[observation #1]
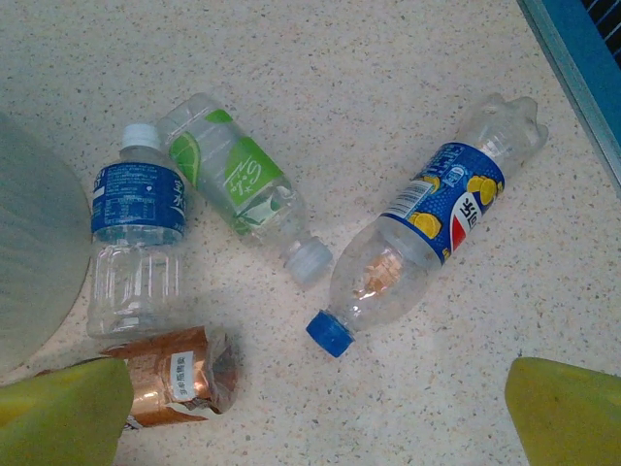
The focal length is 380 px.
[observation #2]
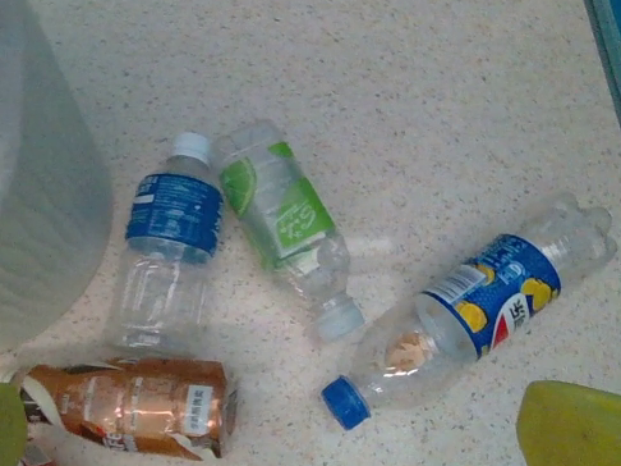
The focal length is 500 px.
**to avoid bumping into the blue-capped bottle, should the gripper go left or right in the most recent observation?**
left

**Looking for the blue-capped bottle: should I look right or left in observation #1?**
right

